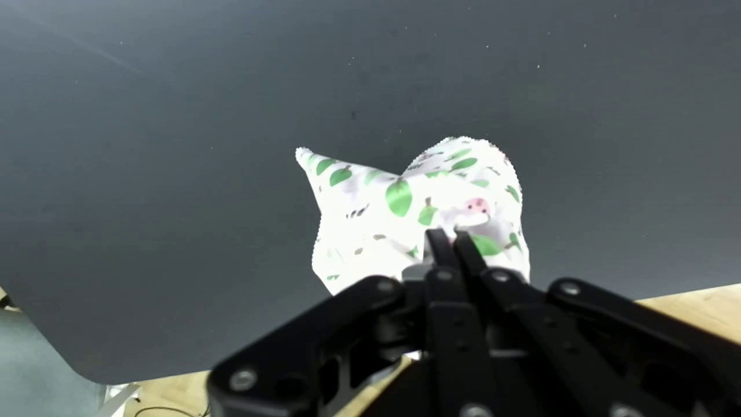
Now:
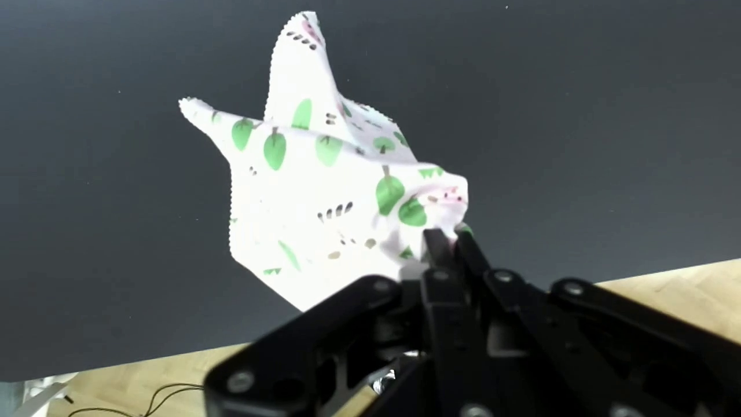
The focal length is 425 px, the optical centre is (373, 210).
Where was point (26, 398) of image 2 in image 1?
[107, 398]
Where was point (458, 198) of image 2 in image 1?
moved
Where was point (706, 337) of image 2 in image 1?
on the gripper
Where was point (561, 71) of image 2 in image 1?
[590, 117]
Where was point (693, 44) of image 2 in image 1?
[714, 88]
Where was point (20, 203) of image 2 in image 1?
[129, 238]
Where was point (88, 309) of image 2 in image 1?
[179, 324]
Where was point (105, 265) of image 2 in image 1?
[194, 288]
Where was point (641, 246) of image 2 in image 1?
[674, 267]
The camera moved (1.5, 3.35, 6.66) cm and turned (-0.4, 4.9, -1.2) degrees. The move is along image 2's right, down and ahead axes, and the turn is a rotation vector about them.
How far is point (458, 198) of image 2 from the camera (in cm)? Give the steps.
Match in image 1: it moved, so can't triangulate
Depth by eye ≈ 17.5 cm
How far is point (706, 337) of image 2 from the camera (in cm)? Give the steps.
Match in image 1: it moves with the camera, so can't triangulate
Depth by eye ≈ 10.0 cm
